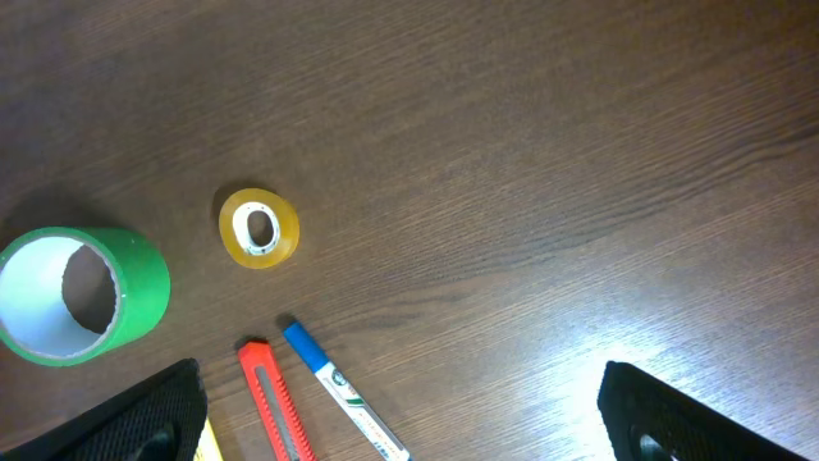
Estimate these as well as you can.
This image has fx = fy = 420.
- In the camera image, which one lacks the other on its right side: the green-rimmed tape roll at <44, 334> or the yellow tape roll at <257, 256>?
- the yellow tape roll
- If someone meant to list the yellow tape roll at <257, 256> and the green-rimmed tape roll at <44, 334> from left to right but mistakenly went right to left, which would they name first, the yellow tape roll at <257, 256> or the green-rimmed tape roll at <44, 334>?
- the yellow tape roll
